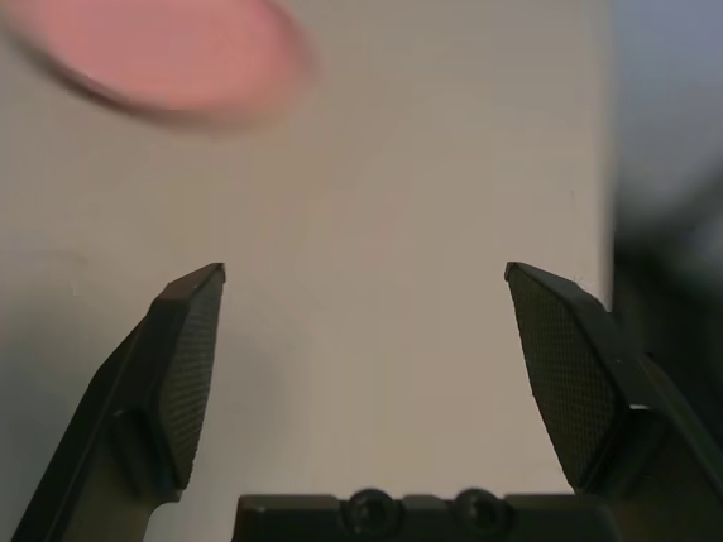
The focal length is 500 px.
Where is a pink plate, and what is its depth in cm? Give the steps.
Position in the image: (156, 29)
Opposite edges: (11, 17), (302, 43)
Apparent span = √((302 − 11)² + (43 − 17)²) = 292 px
Real span ≈ 19.3 cm
Distance from the camera = focal length × real span / apparent span = 500 × 19.3 / 292 = 33.0 cm
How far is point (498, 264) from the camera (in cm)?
31.7
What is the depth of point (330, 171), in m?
0.320
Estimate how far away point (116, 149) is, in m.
0.279
